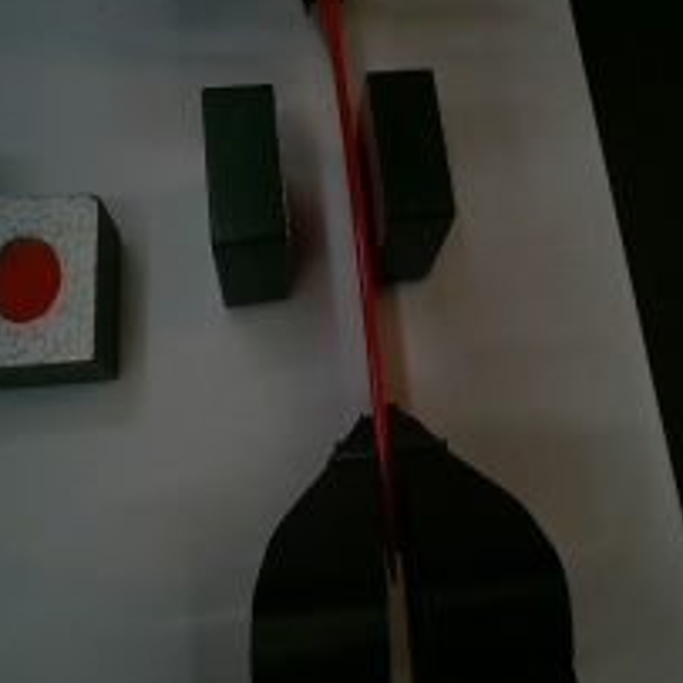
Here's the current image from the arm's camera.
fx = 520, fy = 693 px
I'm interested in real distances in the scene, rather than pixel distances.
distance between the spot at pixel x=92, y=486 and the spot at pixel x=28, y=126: 9.0 cm
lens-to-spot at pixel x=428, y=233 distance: 13.4 cm
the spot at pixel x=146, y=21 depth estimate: 17.7 cm
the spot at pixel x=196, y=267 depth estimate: 15.8 cm
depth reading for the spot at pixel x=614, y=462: 15.4 cm
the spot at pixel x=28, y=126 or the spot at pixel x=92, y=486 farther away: the spot at pixel x=28, y=126
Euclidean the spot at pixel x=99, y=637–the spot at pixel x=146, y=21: 14.4 cm
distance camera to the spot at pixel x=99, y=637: 13.7 cm
